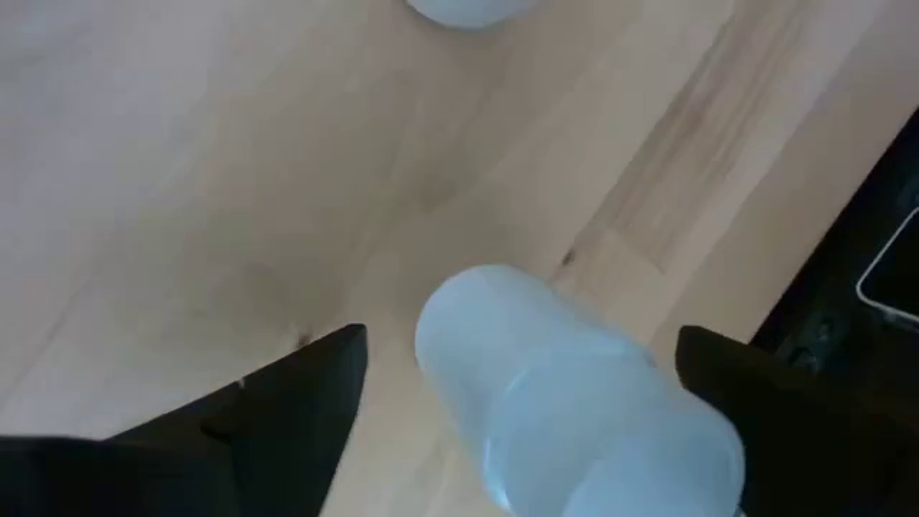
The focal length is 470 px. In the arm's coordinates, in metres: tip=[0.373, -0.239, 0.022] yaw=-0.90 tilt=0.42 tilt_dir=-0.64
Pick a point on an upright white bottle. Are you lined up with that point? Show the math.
Upright white bottle: pixel (575, 395)
Going straight down, the gripper lands at: (506, 343)
Offset right in the image ≈ -0.006 m (measured in the arm's xy plane; from this camera angle, the point appears right of the landing spot)
Offset up in the image ≈ 0.006 m (measured in the arm's xy plane; from this camera angle, the point appears below the landing spot)
Image right, in the arm's axes = (cos(yaw), sin(yaw)) = (cos(-0.90), sin(-0.90)) = (0.622, -0.783)
Image up, in the arm's axes = (-sin(yaw), cos(yaw)) = (0.783, 0.622)
Move = offset right × image right + offset up × image up = -0.006 × (0.622, -0.783) + 0.006 × (0.783, 0.622) = (0.001, 0.008) m
New position = tip + move = (0.373, -0.239) + (0.001, 0.008) = (0.374, -0.231) m
Length of the move = √(0.001² + 0.008²) = 0.008 m
Lined up (within 0.02 m)? 0.008 < 0.02, so yes
